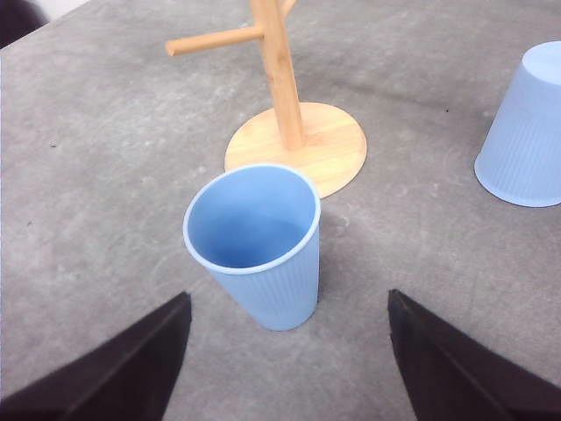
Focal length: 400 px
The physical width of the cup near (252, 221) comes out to 77 mm.
